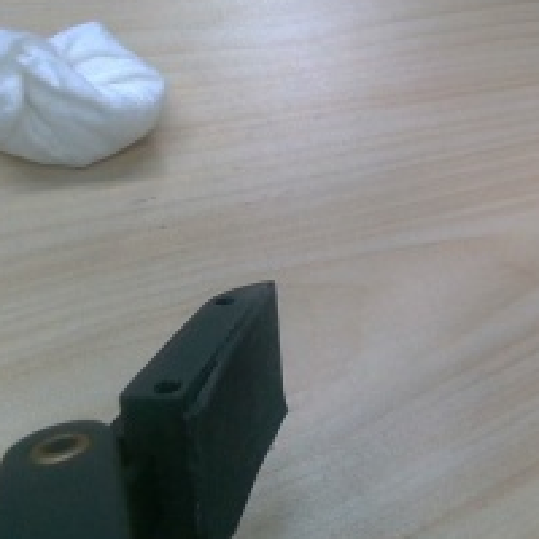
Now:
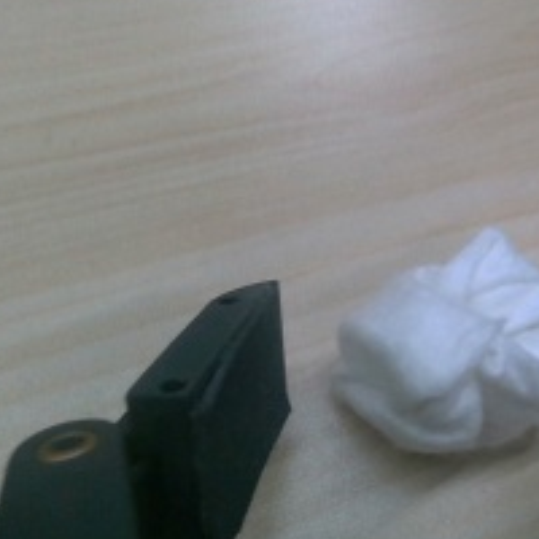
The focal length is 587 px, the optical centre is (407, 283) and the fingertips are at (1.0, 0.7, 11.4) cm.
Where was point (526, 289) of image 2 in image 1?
[116, 60]
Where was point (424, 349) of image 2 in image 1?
out of view
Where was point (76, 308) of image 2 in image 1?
out of view
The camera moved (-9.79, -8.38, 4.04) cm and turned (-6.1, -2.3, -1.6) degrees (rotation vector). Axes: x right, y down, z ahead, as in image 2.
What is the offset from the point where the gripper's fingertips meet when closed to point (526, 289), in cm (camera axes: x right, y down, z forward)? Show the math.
Match in image 1: (116, 60)
Lens distortion: small
Without the rotation = (116, 60) rotated by (6.1, 2.3, 1.6) degrees = (139, -18)
Shift in x = 139 - 526 = -387 px
Pixels from centre = 139 - 407 = -268 px
Depth = (focal length × move right - pixels from centre × move ahead) / shift = (587 × (-9.79) - (-268) × 4.04) / (-387) = (-5746.73 - (-1082.72)) / (-387) = -4664.01 / (-387) = 12.1 cm
Right of the camera = (x - centre x) × depth / focal length = (526 - 407) × 12.1 / 587 = 2.5 cm
Down from the camera = (y - centre y) × depth / focal length = (289 - 283) × 12.1 / 587 = 0.1 cm
Offset = (right, down, depth) - fingertips = (2.5, 0.1, 12.1) - (1.0, 0.7, 11.4) = (1.5, -0.6, 0.7) cm
Between the fingers? maybe
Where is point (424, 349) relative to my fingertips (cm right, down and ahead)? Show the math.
Match in image 1: out of view, so can't triangulate
Depth ≈ 9.3 cm
Right of the camera = (x - centre x) × depth / focal length = (424 - 407) × 9.3 / 587 = 0.3 cm
Down from the camera = (y - centre y) × depth / focal length = (349 - 283) × 9.3 / 587 = 1.0 cm
Offset = (right, down, depth) - fingertips = (0.3, 1.0, 9.3) - (1.0, 0.7, 11.4) = (-0.7, 0.3, -2.1) cm
Between the fingers? yes
